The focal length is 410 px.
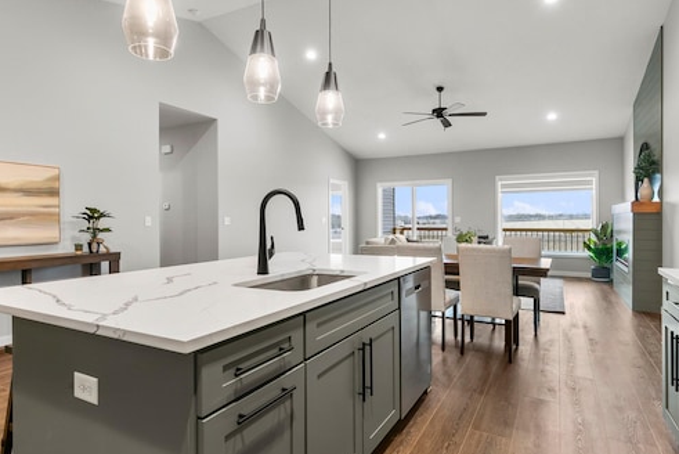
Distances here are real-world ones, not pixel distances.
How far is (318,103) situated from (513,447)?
86.1 inches

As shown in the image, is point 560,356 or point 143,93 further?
point 143,93

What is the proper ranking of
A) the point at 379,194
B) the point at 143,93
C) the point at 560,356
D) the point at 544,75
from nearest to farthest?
the point at 560,356 < the point at 143,93 < the point at 544,75 < the point at 379,194

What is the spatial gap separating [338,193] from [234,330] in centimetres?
811

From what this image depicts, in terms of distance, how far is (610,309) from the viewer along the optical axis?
5.10 meters

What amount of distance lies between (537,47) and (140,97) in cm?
482

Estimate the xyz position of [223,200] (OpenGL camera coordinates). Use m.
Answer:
(-1.63, 0.39, -5.65)

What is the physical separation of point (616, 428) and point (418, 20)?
174 inches

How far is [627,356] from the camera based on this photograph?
3415mm

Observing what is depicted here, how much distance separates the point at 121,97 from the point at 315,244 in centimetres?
440

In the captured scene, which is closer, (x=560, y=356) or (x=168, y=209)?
(x=560, y=356)

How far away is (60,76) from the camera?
12.7ft

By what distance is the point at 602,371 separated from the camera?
3.10 m

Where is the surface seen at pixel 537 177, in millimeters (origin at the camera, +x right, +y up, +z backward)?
(3954, 996, -8219)

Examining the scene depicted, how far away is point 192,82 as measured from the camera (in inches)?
205

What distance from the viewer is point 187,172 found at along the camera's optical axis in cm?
589

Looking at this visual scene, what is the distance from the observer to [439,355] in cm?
349

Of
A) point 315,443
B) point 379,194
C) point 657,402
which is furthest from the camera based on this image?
point 379,194

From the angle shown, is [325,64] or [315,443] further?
[325,64]

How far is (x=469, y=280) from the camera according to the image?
11.4 ft

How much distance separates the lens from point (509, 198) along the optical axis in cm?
856

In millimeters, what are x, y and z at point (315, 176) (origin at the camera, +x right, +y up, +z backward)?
(-470, 1002, -7948)

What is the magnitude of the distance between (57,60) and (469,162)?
7386 mm
